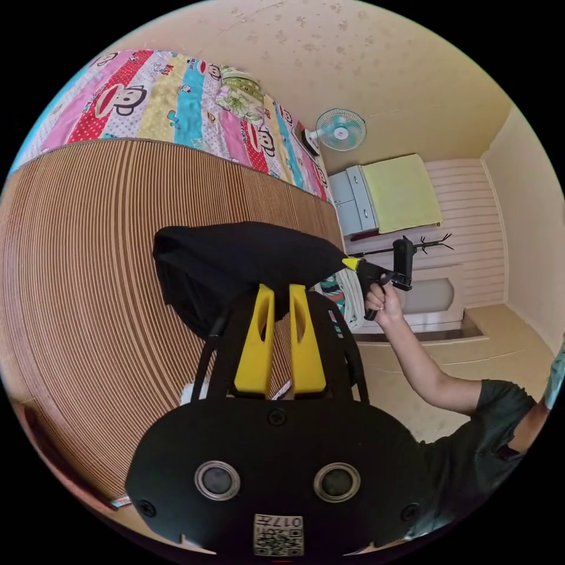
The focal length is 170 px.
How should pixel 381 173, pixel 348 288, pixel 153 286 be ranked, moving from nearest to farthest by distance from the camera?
pixel 153 286 → pixel 348 288 → pixel 381 173

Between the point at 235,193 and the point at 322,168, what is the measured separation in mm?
1072

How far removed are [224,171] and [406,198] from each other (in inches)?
89.03

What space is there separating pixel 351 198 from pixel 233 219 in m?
2.02

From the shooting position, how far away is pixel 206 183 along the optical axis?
1.271ft

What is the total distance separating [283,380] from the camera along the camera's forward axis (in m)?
0.54

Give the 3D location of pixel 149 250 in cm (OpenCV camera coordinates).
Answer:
(-29.2, -8.1, 27.5)

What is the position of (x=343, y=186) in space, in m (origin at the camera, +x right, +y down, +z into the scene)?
(0.773, -1.374, 1.906)

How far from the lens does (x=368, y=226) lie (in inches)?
73.98

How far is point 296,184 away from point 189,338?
85.5 centimetres

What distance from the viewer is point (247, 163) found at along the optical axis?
0.52 meters

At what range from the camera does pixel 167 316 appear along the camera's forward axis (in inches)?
11.76

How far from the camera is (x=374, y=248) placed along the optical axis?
2.35m

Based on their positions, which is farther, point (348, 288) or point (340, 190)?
point (340, 190)

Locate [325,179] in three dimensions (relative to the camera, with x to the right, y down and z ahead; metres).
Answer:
(0.324, -0.890, 1.158)

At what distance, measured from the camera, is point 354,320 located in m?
0.73

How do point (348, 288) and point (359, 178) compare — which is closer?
point (348, 288)

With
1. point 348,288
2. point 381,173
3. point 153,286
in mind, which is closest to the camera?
point 153,286

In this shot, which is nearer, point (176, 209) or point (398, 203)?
point (176, 209)

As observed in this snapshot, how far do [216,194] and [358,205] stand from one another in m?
2.02

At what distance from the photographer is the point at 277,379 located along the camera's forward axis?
0.52 meters

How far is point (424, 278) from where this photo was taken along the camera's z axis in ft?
6.67

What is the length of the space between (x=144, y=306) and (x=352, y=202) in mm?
2327
